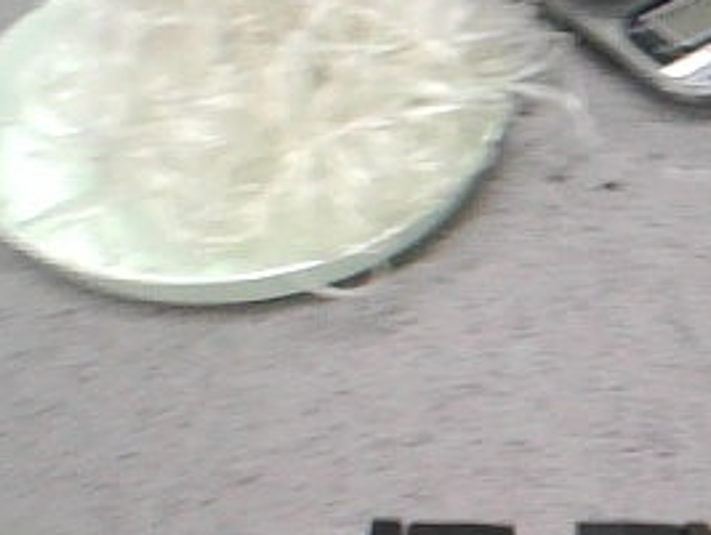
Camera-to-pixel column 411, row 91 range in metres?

About 0.405 meters.

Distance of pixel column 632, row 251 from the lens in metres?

About 0.409 meters.

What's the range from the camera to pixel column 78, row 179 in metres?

About 0.431 meters.

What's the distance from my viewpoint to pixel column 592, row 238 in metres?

About 0.416 meters.

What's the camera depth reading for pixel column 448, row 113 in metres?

About 0.412 meters.

